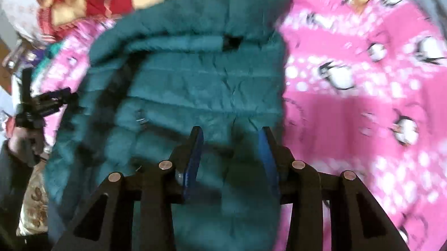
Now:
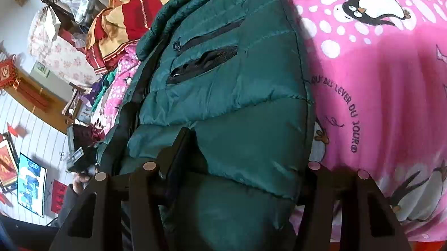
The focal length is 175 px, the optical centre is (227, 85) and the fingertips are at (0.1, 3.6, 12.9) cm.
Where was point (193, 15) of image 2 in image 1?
[164, 58]
